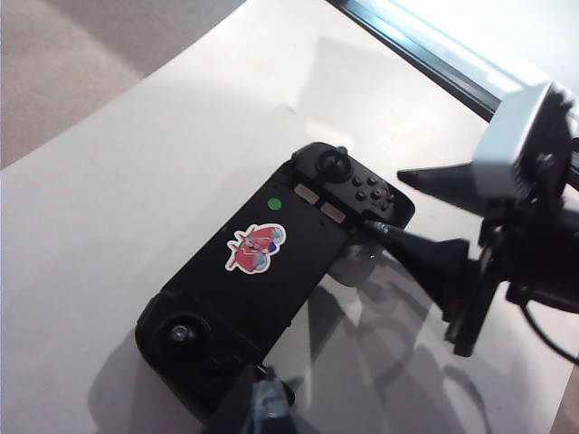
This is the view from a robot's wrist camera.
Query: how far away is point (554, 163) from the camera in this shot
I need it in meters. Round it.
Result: 0.21 meters.
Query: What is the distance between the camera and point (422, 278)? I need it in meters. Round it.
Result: 0.28 meters.
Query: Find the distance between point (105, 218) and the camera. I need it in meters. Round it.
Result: 0.31 meters.
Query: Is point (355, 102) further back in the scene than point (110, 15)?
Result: No.
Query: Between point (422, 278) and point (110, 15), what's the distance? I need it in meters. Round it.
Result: 1.44 meters.
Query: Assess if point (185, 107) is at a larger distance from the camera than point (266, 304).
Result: Yes.
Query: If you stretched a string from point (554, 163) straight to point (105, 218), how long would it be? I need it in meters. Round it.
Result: 0.29 meters.
